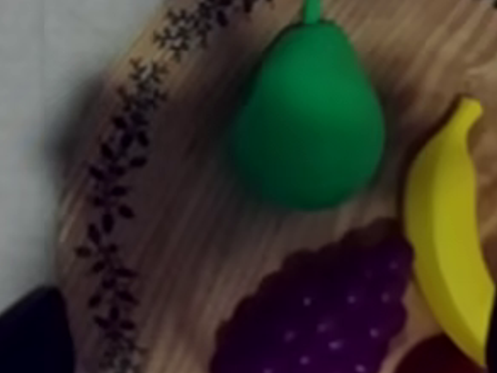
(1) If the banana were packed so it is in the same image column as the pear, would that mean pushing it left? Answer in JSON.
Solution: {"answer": "yes"}
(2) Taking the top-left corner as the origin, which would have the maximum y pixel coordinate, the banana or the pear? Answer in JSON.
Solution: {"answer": "the banana"}
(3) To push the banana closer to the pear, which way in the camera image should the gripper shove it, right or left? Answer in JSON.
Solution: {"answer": "left"}
